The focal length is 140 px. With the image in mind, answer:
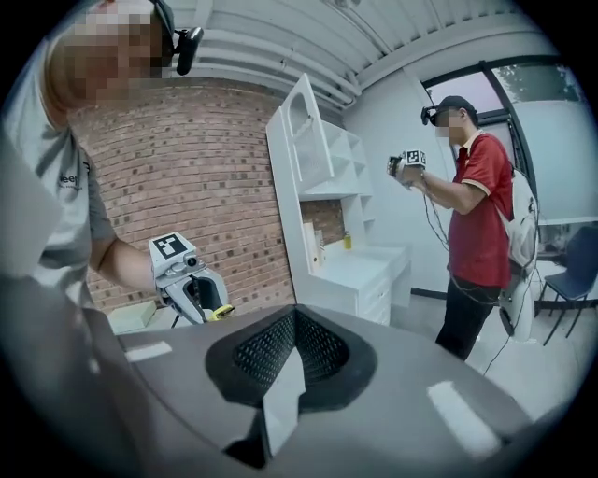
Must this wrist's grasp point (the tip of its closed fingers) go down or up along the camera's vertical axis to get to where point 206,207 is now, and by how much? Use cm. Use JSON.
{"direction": "up", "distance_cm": 23.9}

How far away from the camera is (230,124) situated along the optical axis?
2.820 feet

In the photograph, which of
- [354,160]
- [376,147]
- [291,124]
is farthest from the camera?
[376,147]

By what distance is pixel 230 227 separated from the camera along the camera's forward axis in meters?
0.90

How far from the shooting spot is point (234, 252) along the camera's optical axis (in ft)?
3.00

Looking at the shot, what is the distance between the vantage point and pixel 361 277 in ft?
2.26

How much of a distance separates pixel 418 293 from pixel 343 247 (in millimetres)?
1173

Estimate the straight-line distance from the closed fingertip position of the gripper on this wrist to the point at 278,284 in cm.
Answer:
106.1

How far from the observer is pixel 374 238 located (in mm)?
1615

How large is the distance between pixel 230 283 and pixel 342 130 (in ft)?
5.27

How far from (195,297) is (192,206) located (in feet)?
2.52

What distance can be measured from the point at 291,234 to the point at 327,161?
1.726 ft

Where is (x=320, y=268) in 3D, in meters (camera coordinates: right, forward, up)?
(0.155, 0.931, -0.217)

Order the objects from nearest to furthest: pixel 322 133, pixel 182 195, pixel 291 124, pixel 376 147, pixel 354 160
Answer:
pixel 322 133 < pixel 182 195 < pixel 291 124 < pixel 354 160 < pixel 376 147

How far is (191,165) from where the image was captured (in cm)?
74.1

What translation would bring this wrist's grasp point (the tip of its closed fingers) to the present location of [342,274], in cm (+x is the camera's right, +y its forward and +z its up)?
(26.7, 68.2, -16.7)

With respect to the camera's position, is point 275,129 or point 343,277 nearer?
point 343,277

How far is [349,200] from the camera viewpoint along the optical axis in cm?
128.5

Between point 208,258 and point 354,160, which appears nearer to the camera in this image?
point 208,258

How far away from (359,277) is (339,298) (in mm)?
151

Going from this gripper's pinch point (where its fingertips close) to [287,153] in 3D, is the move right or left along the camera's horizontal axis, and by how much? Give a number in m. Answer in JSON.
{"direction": "left", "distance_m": 0.059}

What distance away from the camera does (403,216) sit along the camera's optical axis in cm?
134.5

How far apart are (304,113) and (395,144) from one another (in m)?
1.11

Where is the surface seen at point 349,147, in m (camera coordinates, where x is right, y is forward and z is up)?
(0.487, 1.154, 0.830)

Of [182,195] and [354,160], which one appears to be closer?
[182,195]

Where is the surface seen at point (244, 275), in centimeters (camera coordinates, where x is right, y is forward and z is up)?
(-38.2, 95.1, -28.2)

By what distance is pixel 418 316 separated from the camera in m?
1.05
